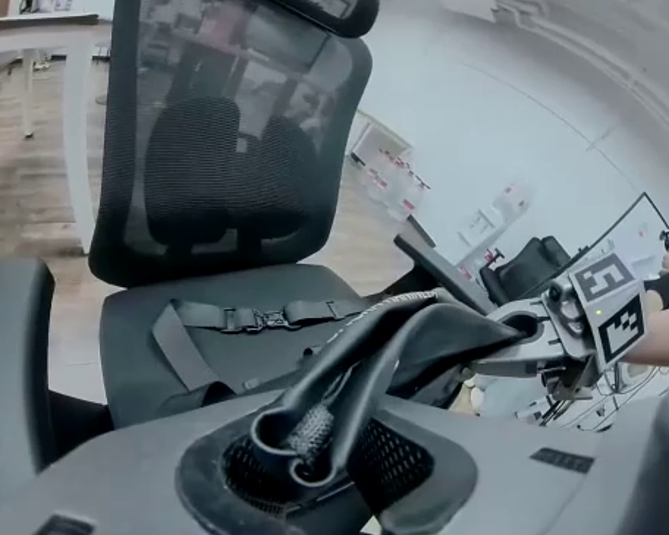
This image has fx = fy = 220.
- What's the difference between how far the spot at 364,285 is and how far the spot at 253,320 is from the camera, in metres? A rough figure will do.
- 1.08 m
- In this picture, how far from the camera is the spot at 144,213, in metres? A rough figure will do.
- 0.25 m
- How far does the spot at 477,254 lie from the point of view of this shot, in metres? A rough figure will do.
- 2.16 m
